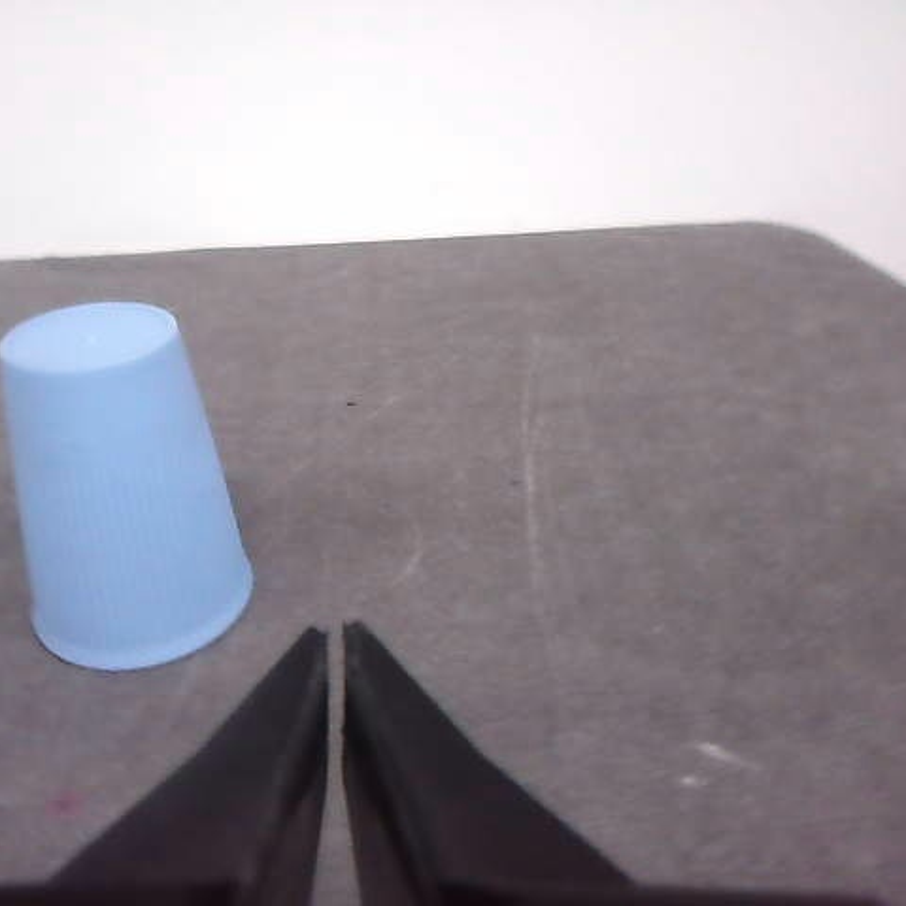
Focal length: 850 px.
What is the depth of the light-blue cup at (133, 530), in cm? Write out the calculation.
True size: about 12.5 cm
Edge pixels: (104, 303), (150, 663)
Size in pixels = sqrt((150 - 104)^2 + (663 - 303)^2) = 363 px
Distance from the camera = focal length * true size / size in pixels = 850 * 12.5 / 363 = 29.3 cm
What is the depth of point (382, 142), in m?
0.670
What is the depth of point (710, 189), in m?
0.681
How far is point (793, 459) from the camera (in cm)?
39.1
